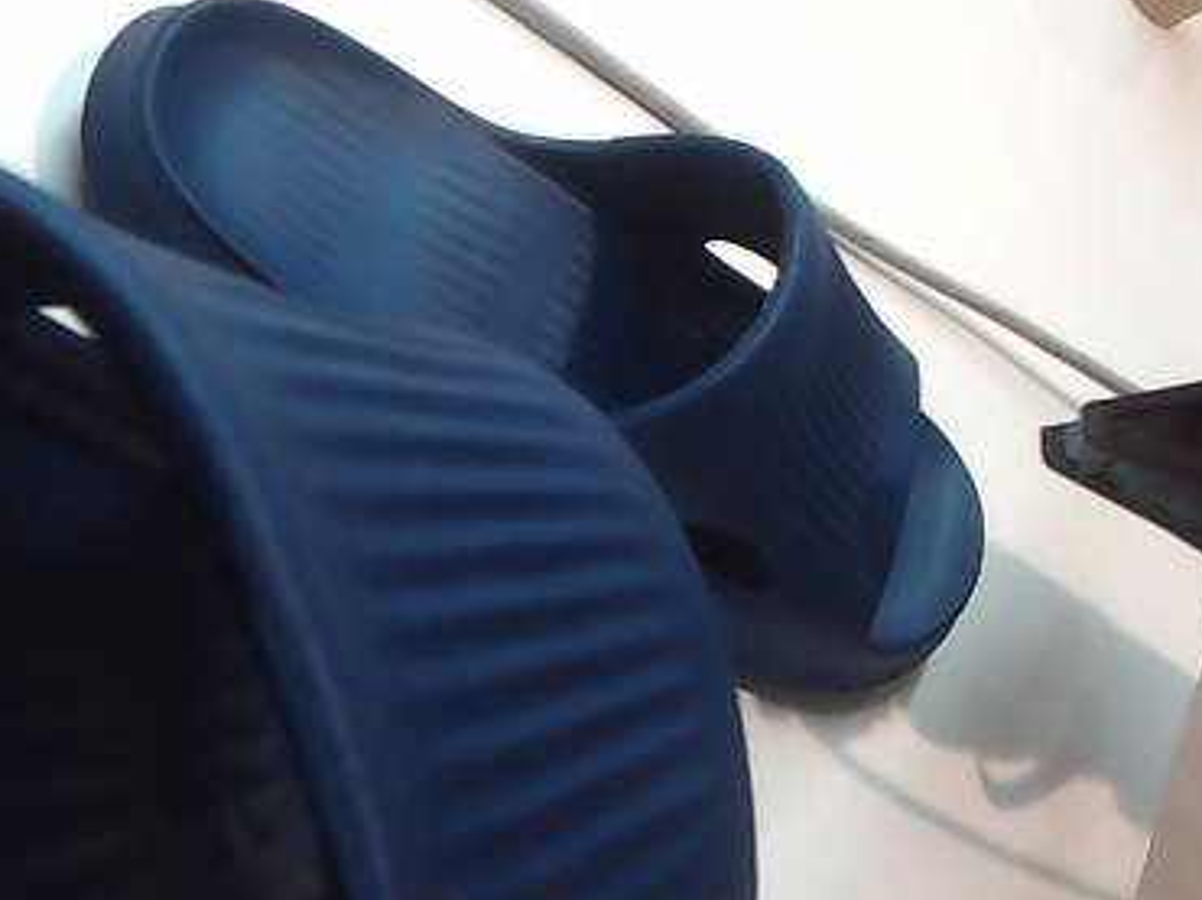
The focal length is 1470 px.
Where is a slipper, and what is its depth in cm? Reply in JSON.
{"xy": [251, 138], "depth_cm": 35.2}
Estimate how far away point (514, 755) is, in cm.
12.0
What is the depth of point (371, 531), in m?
0.12
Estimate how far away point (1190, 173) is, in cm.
72.3
